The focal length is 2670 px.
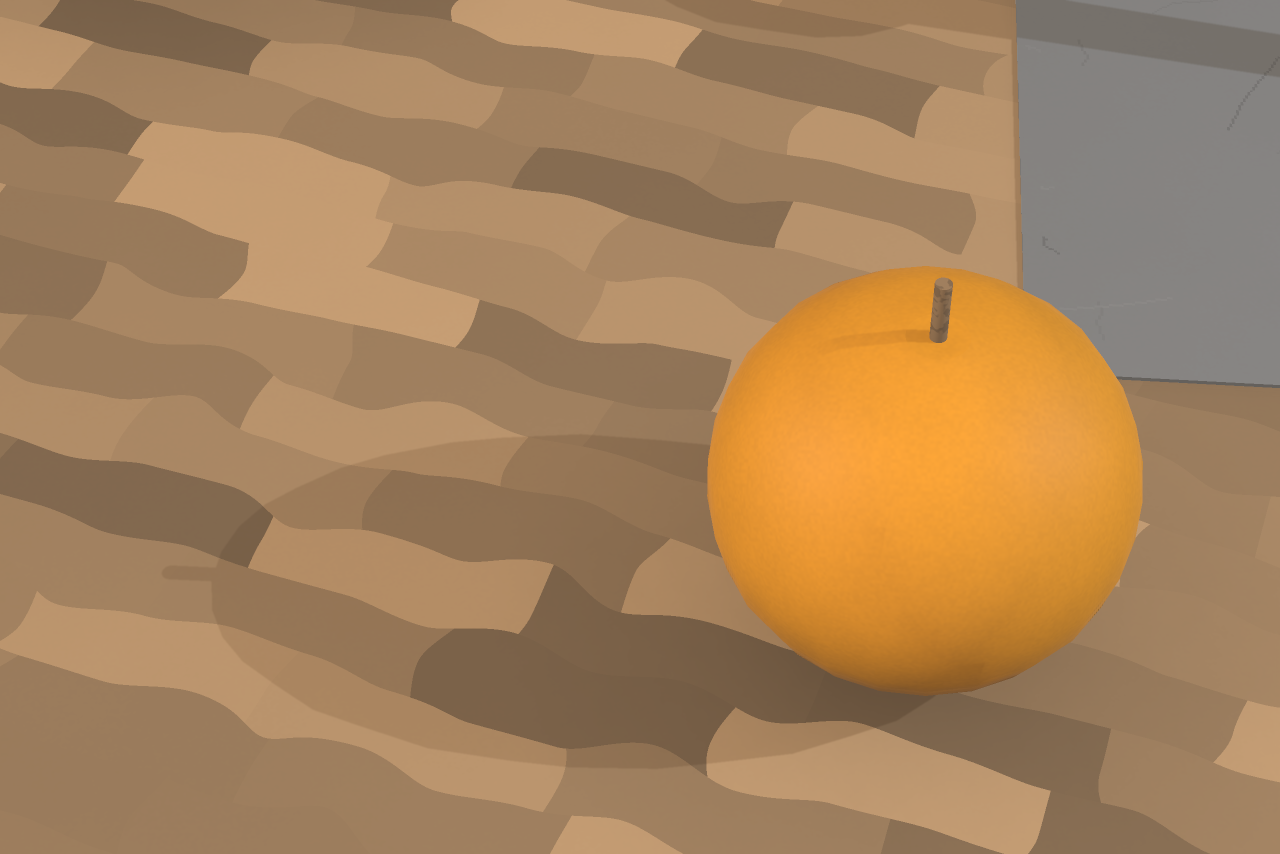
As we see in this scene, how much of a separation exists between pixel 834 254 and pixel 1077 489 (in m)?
0.113

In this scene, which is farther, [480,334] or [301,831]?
[480,334]

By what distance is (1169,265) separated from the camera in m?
0.467

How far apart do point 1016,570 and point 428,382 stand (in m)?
0.124

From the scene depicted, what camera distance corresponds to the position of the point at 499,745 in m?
0.396

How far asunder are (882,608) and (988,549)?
1.7 centimetres

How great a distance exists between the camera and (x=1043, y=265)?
46.7 cm

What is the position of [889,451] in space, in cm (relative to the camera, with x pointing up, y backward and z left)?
(-0.3, -36.3, -3.4)

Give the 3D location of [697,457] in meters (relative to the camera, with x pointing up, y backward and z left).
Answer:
(-0.005, -0.436, -0.009)

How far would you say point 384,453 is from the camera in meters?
0.437

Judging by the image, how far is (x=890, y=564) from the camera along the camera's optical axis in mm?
364

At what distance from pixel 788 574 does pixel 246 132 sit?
170mm

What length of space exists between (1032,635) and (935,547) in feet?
0.075

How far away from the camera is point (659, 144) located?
491mm

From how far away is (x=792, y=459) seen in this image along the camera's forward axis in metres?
0.369

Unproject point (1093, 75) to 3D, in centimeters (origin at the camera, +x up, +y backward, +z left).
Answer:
(6.6, -50.3, -8.6)

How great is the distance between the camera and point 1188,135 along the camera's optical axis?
491 millimetres

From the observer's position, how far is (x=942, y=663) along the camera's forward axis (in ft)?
1.226

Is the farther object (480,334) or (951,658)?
(480,334)
